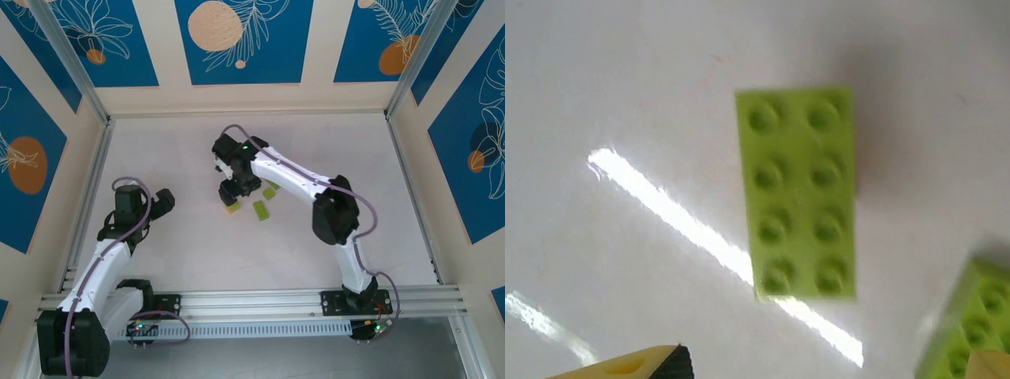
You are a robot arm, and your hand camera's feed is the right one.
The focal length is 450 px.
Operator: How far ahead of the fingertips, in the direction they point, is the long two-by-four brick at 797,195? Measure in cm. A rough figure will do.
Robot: 4 cm.
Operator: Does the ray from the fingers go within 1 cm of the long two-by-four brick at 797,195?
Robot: No.
